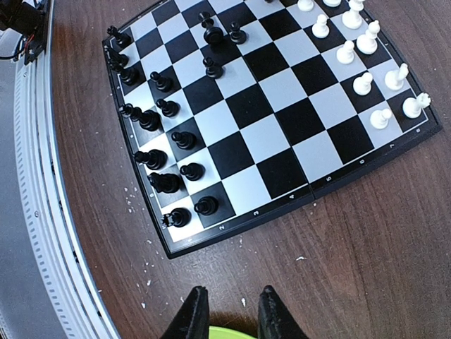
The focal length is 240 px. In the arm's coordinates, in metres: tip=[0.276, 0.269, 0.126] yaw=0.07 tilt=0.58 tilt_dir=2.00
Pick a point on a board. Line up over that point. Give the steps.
Board: at (285, 134)
Going straight down, the gripper lands at: (261, 244)
Offset right in the picture ~ 0.025 m
Offset up in the picture ~ 0.093 m
Picture right, in the arm's axes = (cos(yaw), sin(yaw)) = (cos(0.07), sin(0.07)) = (0.998, 0.070)
Picture up, in the arm's axes = (-sin(yaw), cos(yaw)) = (-0.070, 0.998)
Move = offset right * picture right + offset up * picture up = 0.025 * (0.998, 0.070) + 0.093 * (-0.070, 0.998) = (0.018, 0.095) m
Goal = tip + move = (0.276, 0.269) + (0.018, 0.095) = (0.294, 0.364) m
Length of the move = sqrt(0.018**2 + 0.095**2) = 0.097 m
Lined up already (within 0.02 m)? 0.097 >= 0.02, so no
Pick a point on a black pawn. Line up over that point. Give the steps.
Black pawn: at (193, 171)
Going straight down, the gripper lands at: (261, 244)
Offset right in the picture ~ -0.053 m
Offset up in the picture ~ 0.066 m
Picture right, in the arm's axes = (cos(yaw), sin(yaw)) = (cos(0.07), sin(0.07)) = (0.998, 0.070)
Picture up, in the arm's axes = (-sin(yaw), cos(yaw)) = (-0.070, 0.998)
Move = offset right * picture right + offset up * picture up = -0.053 * (0.998, 0.070) + 0.066 * (-0.070, 0.998) = (-0.058, 0.062) m
Goal = tip + move = (0.276, 0.269) + (-0.058, 0.062) = (0.218, 0.331) m
Length of the move = sqrt((-0.058)**2 + 0.062**2) = 0.085 m
Lined up already (within 0.02 m)? 0.085 >= 0.02, so no
